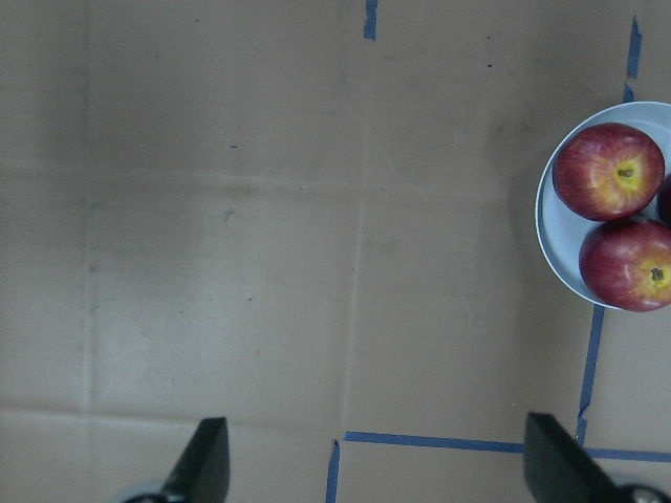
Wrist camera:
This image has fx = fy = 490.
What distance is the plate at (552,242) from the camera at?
about 43.8 centimeters
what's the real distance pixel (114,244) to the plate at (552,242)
about 39.7 centimeters
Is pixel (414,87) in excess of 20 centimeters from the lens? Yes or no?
yes
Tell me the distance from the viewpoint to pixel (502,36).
about 42.3 centimeters
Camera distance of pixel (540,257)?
about 44.8 centimeters
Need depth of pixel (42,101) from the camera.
about 43.0 centimeters
